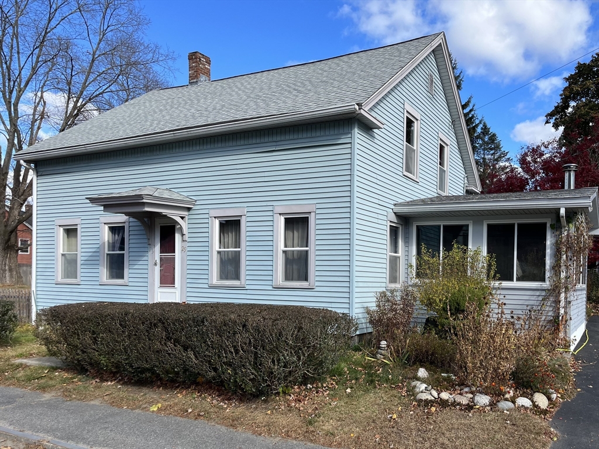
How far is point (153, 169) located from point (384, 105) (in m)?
5.83

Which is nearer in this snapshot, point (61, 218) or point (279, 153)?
point (279, 153)

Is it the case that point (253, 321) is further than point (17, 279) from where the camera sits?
No

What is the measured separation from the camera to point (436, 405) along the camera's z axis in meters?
6.94

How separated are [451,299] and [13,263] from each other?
25811 millimetres

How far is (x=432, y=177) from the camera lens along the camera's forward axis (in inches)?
597

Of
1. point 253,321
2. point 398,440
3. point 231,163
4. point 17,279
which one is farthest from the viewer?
point 17,279

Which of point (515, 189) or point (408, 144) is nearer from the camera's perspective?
point (408, 144)

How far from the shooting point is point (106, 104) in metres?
30.7

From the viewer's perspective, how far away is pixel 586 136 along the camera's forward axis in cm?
2541

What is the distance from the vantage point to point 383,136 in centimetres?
1183

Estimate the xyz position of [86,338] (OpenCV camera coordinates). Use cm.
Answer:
(-338, 181, 836)

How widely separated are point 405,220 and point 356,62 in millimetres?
4722

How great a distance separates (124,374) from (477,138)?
166 ft

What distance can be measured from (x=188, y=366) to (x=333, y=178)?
498cm

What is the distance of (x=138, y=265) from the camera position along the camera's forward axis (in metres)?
13.1

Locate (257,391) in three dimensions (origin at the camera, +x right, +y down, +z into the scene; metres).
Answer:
(-0.57, 2.25, 7.06)

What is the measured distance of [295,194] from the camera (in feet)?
36.6

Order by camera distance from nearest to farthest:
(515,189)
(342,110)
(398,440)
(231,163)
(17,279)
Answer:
(398,440) < (342,110) < (231,163) < (515,189) < (17,279)

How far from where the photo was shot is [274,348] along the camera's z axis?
6859mm

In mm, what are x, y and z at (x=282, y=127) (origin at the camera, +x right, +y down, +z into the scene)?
(-368, -2066, 11250)

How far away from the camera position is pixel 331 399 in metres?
7.23

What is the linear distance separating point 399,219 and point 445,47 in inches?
224
